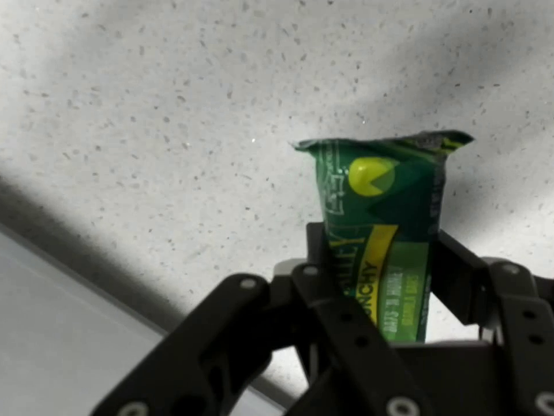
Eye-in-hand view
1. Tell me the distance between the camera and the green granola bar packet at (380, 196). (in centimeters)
12.9 cm
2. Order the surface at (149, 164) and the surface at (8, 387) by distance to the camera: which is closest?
the surface at (149, 164)
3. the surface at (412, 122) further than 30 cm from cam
nope
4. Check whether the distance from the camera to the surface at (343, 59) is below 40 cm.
yep
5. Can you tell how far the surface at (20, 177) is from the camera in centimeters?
20.2 cm
